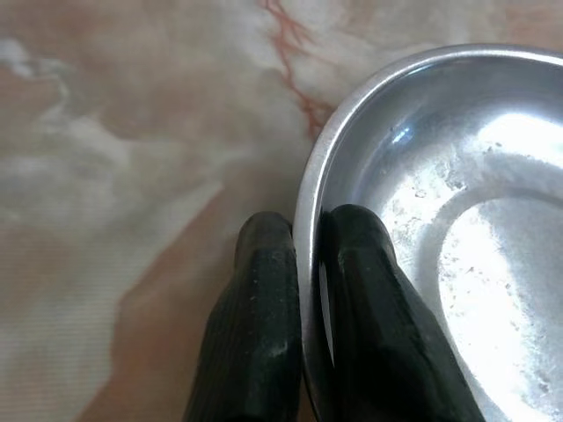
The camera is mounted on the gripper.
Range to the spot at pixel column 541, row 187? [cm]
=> The range from the camera to the spot at pixel column 541, row 187 is 14.3 cm.
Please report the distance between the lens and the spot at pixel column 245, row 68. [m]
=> Measured from the camera, the spot at pixel column 245, row 68 is 0.167 m away.
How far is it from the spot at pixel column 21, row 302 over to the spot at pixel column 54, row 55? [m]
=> Taking depth into account, the spot at pixel column 21, row 302 and the spot at pixel column 54, row 55 are 0.111 m apart.
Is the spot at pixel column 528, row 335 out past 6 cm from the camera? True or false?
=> True.
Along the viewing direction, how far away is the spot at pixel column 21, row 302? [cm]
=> The spot at pixel column 21, row 302 sits 10.5 cm from the camera.
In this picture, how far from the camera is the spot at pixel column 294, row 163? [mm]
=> The camera sees the spot at pixel column 294, row 163 at a depth of 139 mm.
